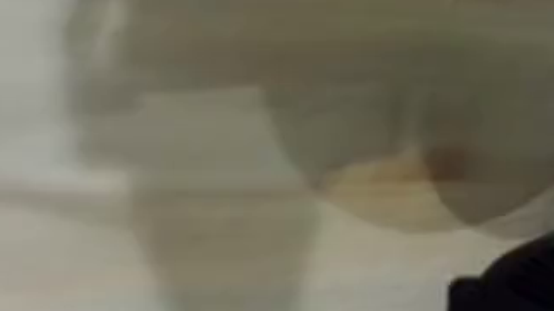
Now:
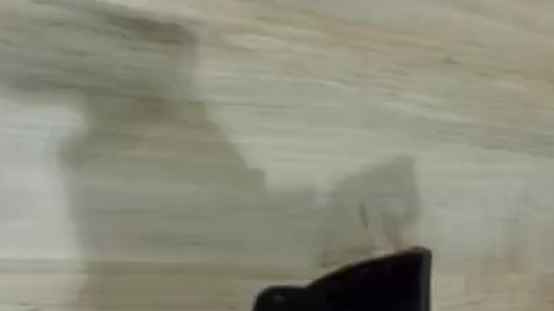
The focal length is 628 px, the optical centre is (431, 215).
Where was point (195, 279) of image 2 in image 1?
[152, 206]
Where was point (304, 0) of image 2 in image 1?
out of view
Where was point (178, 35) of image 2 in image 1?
out of view
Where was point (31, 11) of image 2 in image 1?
out of view
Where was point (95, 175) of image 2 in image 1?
out of view
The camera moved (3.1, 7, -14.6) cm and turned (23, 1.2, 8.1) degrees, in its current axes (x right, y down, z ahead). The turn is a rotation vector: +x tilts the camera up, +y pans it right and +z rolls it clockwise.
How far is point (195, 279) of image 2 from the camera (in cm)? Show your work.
In image 1: (152, 206)
Lens distortion: small
With the camera's turn undone = (152, 206) rotated by (-23, -1.2, -8.1) degrees = (130, 518)
Parallax in y = 518 - 279 = 239 px
Pixels from centre = 518 - 215 = 303 px
Depth = (focal length * move down - pixels from centre * move ahead) / parallax = (628 * 7 - 303 * (-14.6)) / 239 = (4396 - (-4423.8)) / 239 = 8819.8 / 239 = 36.9 cm
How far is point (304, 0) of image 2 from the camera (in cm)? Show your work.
In image 1: out of view, so can't triangulate
Estimated depth: about 38.3 cm
